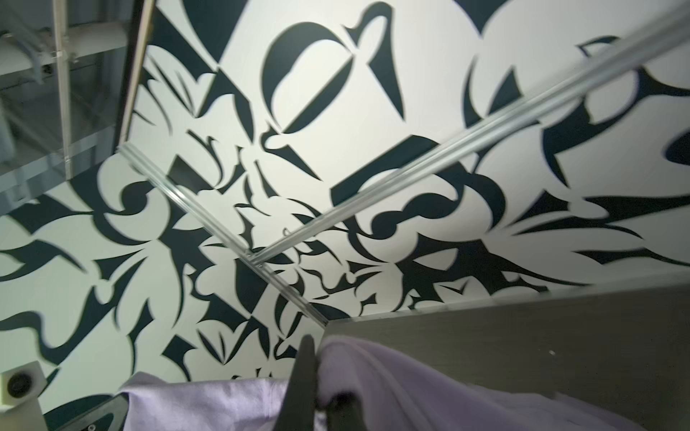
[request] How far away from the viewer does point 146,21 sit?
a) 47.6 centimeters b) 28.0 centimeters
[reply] a) 47.6 centimeters
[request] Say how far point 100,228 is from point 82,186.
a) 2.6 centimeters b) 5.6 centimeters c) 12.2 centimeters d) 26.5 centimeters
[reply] c) 12.2 centimeters
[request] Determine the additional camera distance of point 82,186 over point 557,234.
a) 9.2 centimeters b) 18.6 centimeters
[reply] b) 18.6 centimeters
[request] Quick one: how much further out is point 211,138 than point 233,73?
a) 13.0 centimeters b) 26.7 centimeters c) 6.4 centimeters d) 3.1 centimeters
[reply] a) 13.0 centimeters
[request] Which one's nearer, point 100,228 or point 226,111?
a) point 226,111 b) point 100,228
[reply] a) point 226,111
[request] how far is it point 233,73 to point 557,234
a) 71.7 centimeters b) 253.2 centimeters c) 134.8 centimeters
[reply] a) 71.7 centimeters
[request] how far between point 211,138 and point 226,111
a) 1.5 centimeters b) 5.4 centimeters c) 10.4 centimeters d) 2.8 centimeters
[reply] c) 10.4 centimeters
